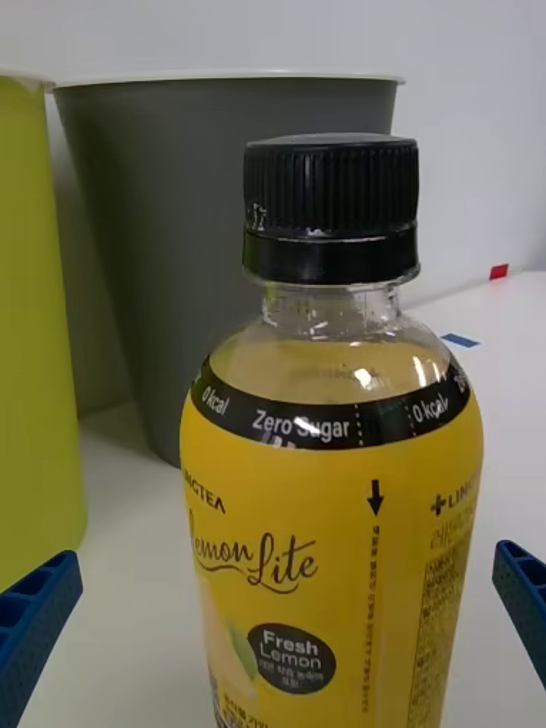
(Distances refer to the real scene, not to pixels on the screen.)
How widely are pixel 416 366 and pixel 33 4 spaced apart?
1.252 ft

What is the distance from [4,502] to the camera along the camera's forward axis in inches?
9.71

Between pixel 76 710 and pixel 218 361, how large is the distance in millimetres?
191

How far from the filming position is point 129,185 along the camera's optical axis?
29.0 centimetres

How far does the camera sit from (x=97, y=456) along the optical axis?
39.7 cm

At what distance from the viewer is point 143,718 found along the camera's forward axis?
211 millimetres

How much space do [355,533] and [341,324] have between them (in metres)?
0.035

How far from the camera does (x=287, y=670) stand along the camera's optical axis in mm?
106

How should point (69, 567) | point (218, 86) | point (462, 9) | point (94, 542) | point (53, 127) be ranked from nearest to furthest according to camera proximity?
point (69, 567) < point (218, 86) < point (94, 542) < point (53, 127) < point (462, 9)

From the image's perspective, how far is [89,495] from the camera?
1.161 ft

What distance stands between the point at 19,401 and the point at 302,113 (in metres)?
0.182

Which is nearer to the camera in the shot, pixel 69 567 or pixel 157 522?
pixel 69 567

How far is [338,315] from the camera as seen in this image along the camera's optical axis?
9.3cm

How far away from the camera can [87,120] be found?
0.286 metres

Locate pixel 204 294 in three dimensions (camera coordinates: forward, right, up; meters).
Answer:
(0.305, -0.037, 0.037)

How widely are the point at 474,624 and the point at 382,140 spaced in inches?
9.12

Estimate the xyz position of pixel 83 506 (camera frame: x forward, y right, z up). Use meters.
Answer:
(0.318, -0.108, -0.082)

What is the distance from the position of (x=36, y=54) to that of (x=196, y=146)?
0.175m

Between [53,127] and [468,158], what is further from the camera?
[468,158]

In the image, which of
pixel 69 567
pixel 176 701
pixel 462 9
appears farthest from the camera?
pixel 462 9

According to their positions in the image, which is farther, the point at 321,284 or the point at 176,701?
the point at 176,701

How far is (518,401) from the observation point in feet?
1.469

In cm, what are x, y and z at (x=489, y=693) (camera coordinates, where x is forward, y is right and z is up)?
(21.2, 8.7, -13.2)
